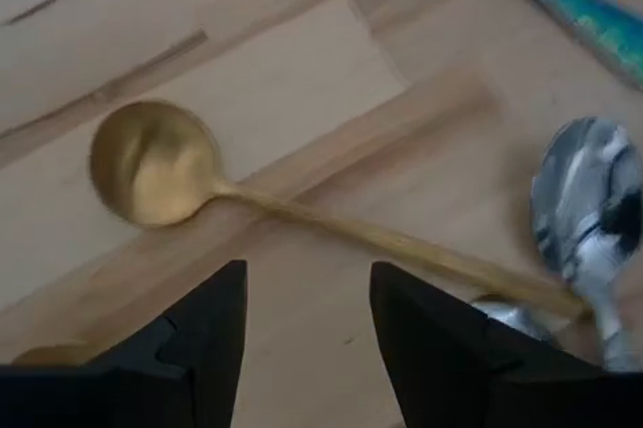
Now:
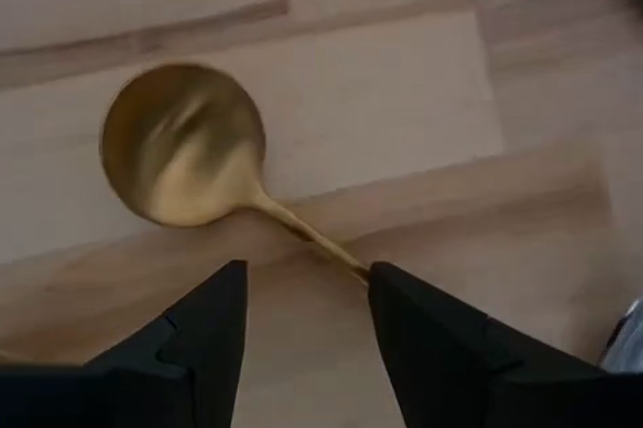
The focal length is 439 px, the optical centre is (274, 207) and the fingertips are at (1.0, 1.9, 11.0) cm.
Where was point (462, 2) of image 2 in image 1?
out of view
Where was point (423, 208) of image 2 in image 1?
[355, 149]
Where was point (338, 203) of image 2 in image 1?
[288, 165]
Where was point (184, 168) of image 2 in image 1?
[154, 180]
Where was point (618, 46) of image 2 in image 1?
out of view
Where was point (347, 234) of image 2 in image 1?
[301, 187]
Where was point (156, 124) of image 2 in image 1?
[122, 155]
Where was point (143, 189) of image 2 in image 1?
[129, 205]
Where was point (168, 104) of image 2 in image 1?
[125, 137]
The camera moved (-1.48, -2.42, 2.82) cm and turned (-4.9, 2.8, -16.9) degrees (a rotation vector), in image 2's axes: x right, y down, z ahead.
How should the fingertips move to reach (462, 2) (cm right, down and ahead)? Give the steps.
Same point in image 1: out of view, so can't triangulate
Estimated depth ≈ 11.9 cm
Right of the camera = (x - centre x) * depth / focal length = (462 - 274) * 11.9 / 439 = 5.1 cm
Down from the camera = (y - centre y) * depth / focal length = (2 - 207) * 11.9 / 439 = -5.6 cm
From the fingertips = (right, down, depth) - fingertips = (5.1, -5.6, 11.9) - (1.0, 1.9, 11.0) = (4.1, -7.5, 0.9) cm
Would closing now pinch that exact spot? no
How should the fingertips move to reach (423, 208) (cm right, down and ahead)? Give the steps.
Same point in image 1: (355, 149)
Lens distortion: small
With the camera's turn undone = (355, 149) rotated by (4.9, -2.8, 16.9) degrees = (353, 135)
Disparity in y = 135 - 208 = -73 px
Pixels from centre = 135 - 207 = -72 px
Depth = (focal length * move down - pixels from centre * move ahead) / disparity = (439 * (-2.42) - (-72) * 2.82) / (-73) = (-1062.38 - (-203.04)) / (-73) = -859.34 / (-73) = 11.8 cm
Right of the camera = (x - centre x) * depth / focal length = (423 - 274) * 11.8 / 439 = 4.0 cm
Down from the camera = (y - centre y) * depth / focal length = (208 - 207) * 11.8 / 439 = 0.0 cm
From the fingertips = (right, down, depth) - fingertips = (4.0, 0.0, 11.8) - (1.0, 1.9, 11.0) = (3.0, -1.9, 0.8) cm
Would closing now pinch that exact spot? maybe
